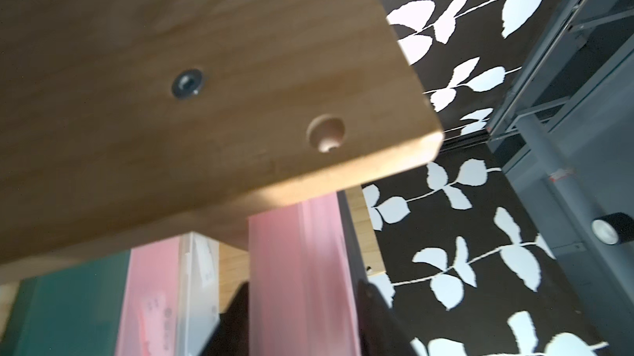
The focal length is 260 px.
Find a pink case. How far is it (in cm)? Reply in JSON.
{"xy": [305, 351], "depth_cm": 6.4}
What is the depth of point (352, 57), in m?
0.067
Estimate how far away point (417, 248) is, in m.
0.768
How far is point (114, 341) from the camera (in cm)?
22.1
